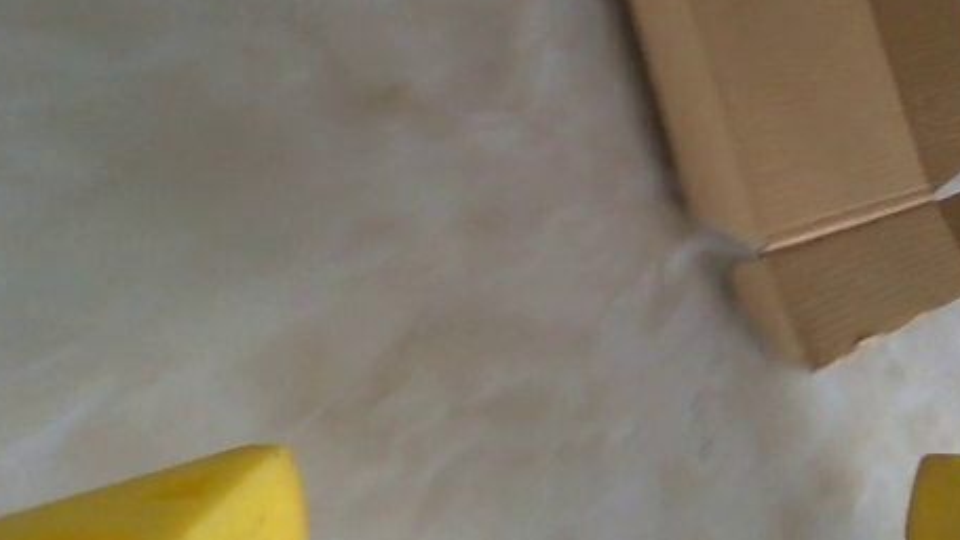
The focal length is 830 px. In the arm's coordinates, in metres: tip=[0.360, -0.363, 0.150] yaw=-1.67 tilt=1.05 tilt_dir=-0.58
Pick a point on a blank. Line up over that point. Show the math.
Blank: pixel (783, 68)
Spot straight below the gripper: (239, 522)
Error right in the image ≈ 0.194 m
Error up in the image ≈ 0.193 m
Image right, in the arm's axes = (cos(yaw), sin(yaw)) = (cos(-1.67), sin(-1.67)) = (-0.099, -0.995)
Image up, in the arm's axes = (-sin(yaw), cos(yaw)) = (0.995, -0.099)
Move = error right · image right + error up · image up = 0.194 · (-0.099, -0.995) + 0.193 · (0.995, -0.099) = (0.173, -0.212) m
Goal = tip + move = (0.360, -0.363) + (0.173, -0.212) = (0.533, -0.575) m
Distance to move = √(0.173² + (-0.212)²) = 0.274 m
Lined up already (within 0.02 m)? 0.274 ≥ 0.02, so no
